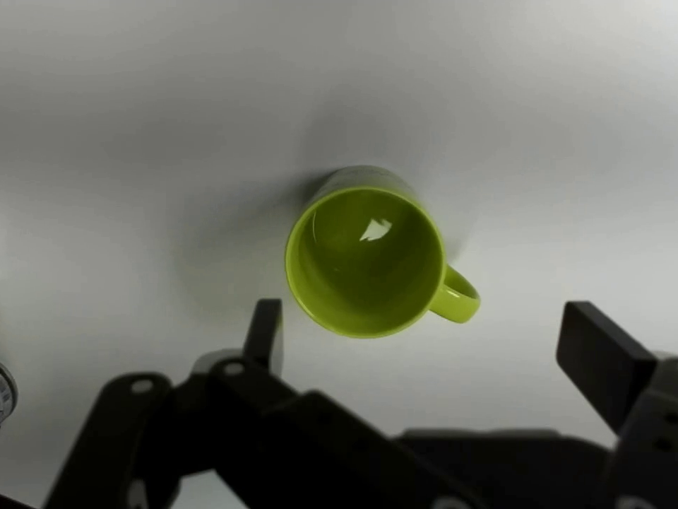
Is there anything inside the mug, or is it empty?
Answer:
The mug looks empty.
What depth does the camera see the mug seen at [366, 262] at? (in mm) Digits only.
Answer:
366
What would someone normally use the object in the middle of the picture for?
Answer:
It is normally used for drinking beverages such as coffee or tea.
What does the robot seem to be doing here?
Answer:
It seems to be positioning its open gripper near a mug, perhaps to pick it up.
